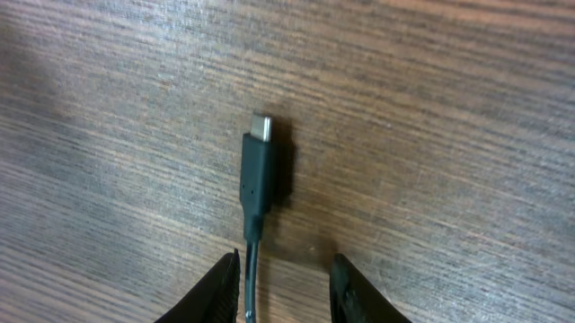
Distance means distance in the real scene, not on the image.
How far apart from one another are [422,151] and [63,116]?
0.397 ft

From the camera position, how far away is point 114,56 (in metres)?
0.092

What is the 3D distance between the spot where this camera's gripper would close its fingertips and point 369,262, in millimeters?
28

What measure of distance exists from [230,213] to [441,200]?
6.7 centimetres

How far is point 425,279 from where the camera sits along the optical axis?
0.093 meters

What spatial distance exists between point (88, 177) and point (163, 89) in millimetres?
50

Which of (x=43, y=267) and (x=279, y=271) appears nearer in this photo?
(x=279, y=271)

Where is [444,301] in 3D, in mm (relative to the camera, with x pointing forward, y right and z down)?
(94, 52, 46)

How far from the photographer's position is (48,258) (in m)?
0.131

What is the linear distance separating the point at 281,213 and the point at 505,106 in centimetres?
6.9

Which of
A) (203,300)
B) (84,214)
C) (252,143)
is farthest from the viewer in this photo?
(84,214)

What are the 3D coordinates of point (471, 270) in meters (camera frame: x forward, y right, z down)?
(0.089, 0.057, 0.034)

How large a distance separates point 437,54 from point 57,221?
15.2cm

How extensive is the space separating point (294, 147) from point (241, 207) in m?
0.029

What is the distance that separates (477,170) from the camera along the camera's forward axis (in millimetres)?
79

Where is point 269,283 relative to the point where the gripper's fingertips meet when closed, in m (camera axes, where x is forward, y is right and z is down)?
(0.012, -0.006, 0.010)

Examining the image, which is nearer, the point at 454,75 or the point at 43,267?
the point at 454,75

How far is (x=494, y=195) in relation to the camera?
8.0cm

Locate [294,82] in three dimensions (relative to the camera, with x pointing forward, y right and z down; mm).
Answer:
(83, 3, -22)

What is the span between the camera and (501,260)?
0.281ft

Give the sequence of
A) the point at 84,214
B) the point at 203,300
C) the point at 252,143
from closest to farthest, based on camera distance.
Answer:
the point at 203,300
the point at 252,143
the point at 84,214

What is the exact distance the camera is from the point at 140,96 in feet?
0.310

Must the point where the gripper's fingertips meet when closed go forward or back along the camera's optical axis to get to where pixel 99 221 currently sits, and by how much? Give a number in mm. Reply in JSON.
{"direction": "forward", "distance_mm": 21}

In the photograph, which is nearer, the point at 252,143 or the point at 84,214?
the point at 252,143

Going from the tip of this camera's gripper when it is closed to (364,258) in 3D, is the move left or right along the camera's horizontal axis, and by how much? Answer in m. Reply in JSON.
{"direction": "right", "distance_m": 0.026}

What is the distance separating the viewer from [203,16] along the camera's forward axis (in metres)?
0.082

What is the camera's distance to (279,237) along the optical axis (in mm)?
100
